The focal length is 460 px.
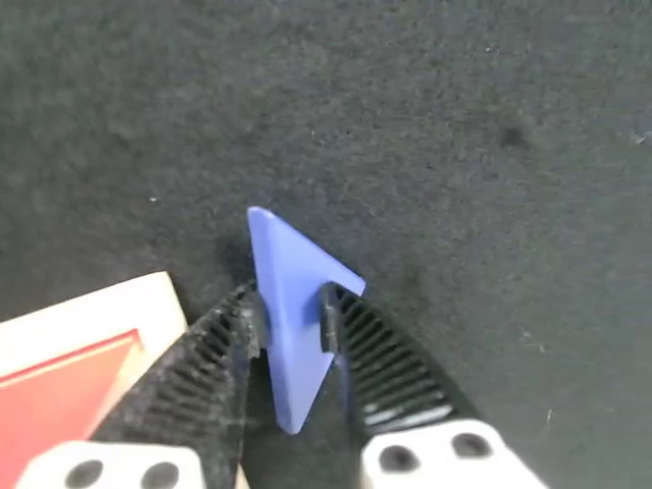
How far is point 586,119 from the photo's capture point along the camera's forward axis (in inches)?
5.80

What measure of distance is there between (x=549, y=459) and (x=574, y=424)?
0.056 feet

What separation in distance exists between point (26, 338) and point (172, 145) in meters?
0.05

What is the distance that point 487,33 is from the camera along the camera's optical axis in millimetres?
128

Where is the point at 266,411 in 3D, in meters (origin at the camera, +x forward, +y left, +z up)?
(0.136, 0.016, -0.051)

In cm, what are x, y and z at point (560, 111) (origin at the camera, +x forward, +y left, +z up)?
(14.3, -7.4, 3.9)

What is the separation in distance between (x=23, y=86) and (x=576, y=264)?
0.554 ft

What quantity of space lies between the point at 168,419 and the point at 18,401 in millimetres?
49

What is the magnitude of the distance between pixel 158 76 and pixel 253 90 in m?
0.02

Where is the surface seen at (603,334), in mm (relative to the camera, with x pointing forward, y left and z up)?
(175, -107, -37)

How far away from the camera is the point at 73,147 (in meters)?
0.10

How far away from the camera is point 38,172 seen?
0.10 metres

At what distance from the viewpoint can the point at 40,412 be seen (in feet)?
0.36

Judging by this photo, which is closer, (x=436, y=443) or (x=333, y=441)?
(x=436, y=443)

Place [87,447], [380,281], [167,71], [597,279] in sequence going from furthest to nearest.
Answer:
[597,279]
[380,281]
[167,71]
[87,447]

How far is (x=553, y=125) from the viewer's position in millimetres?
144

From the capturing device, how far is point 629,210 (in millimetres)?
164

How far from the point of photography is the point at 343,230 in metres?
0.13

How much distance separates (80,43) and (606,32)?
14.7cm

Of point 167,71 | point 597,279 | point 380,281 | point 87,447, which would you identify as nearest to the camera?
point 87,447

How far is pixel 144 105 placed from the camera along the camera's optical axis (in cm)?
10.5

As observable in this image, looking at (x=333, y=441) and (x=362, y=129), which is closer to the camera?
(x=362, y=129)

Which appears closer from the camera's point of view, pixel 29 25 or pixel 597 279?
pixel 29 25
